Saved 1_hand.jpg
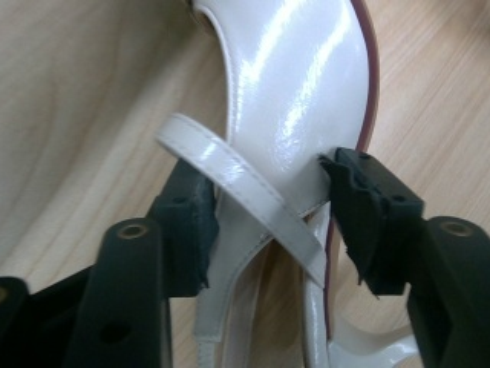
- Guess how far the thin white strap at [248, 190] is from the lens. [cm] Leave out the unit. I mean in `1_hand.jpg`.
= 8.5
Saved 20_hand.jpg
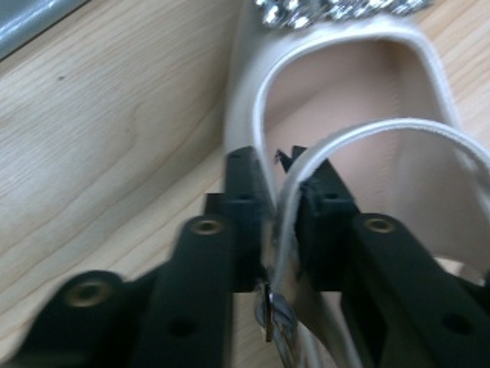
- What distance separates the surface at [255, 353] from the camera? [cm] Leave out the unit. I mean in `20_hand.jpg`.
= 14.6
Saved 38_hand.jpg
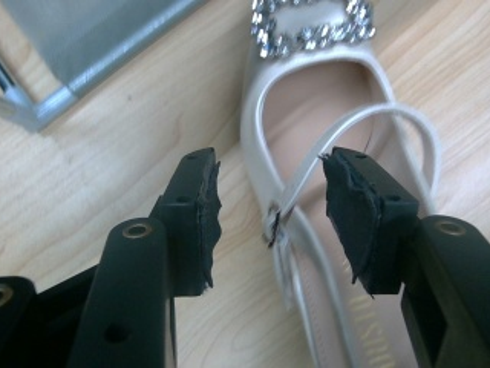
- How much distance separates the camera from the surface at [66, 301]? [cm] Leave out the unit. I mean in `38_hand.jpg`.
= 7.0
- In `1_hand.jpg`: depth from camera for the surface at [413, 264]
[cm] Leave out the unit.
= 7.7
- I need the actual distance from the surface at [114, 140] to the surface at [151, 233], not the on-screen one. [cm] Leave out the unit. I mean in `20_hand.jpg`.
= 4.3
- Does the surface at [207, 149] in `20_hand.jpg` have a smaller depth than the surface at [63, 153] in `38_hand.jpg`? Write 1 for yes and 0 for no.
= 1
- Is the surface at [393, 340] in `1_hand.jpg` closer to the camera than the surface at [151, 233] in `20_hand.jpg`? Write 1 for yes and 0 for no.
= 0
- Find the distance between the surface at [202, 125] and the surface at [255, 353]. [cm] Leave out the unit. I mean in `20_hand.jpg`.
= 10.3
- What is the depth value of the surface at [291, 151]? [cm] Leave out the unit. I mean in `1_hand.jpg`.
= 9.7
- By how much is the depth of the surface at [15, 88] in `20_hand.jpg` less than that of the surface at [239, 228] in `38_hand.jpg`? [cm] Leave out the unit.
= 5.6
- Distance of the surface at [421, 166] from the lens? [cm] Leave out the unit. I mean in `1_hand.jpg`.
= 17.5
